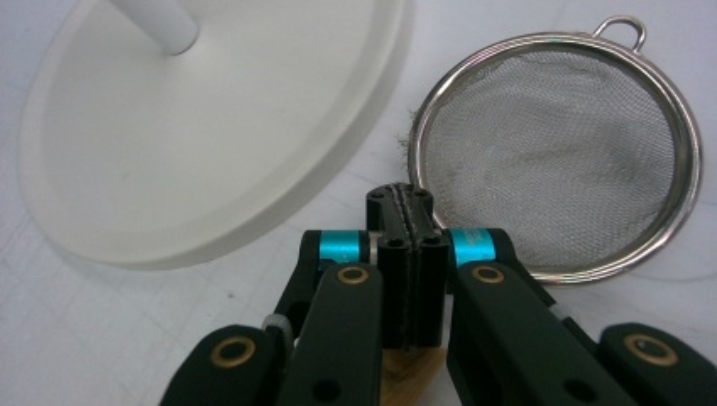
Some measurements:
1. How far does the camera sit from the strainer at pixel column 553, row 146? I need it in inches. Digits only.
4.2
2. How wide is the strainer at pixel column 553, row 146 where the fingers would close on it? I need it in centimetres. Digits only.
7.0
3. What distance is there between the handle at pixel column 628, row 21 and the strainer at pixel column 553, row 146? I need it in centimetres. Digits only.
4.4
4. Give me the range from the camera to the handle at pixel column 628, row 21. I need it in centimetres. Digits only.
10.9
